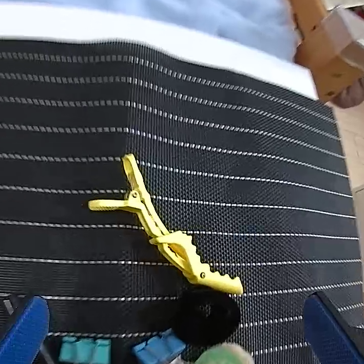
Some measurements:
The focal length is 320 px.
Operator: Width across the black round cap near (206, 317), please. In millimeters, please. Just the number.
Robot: 36
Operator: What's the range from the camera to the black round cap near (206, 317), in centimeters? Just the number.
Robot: 16.3
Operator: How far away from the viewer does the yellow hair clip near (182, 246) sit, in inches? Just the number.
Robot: 6.8
